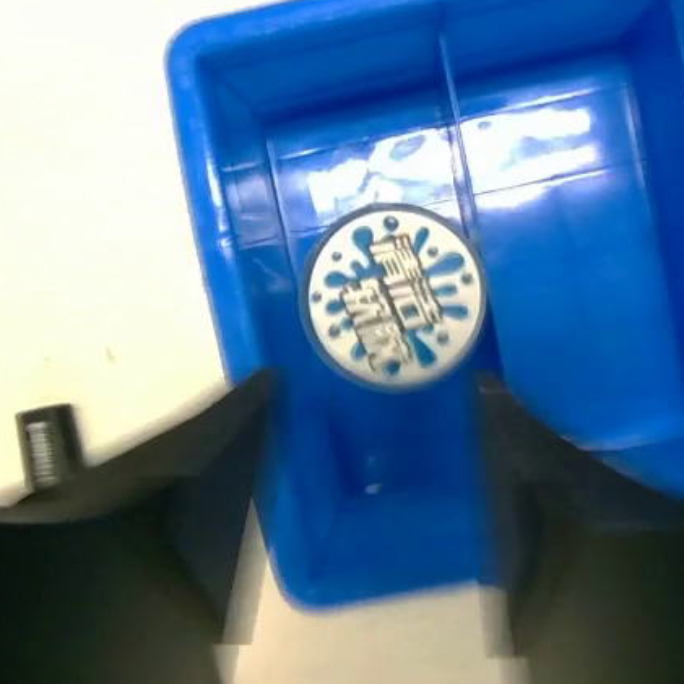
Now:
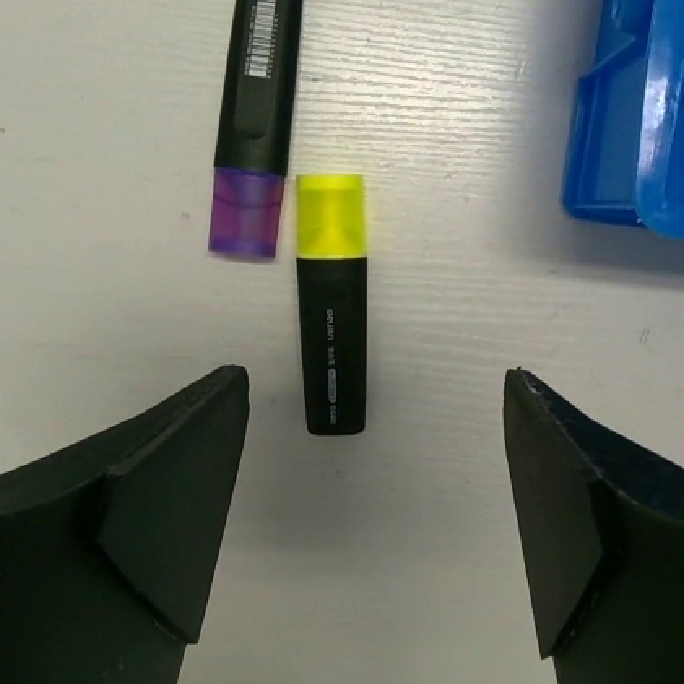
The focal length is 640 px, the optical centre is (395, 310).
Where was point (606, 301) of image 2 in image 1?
hidden
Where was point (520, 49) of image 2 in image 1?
hidden
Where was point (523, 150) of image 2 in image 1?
hidden
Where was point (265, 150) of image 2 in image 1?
hidden
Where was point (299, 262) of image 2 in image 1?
hidden
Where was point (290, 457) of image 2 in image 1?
out of view
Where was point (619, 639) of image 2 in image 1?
on the gripper
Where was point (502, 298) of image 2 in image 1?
hidden
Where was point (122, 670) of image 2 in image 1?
on the gripper
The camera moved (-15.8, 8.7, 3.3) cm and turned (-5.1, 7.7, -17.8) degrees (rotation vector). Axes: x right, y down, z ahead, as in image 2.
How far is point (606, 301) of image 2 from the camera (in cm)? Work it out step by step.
In image 1: hidden, so can't triangulate
Depth by eye ≈ 27.0 cm
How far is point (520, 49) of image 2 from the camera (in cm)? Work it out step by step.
In image 1: hidden, so can't triangulate
Depth by eye ≈ 25.2 cm
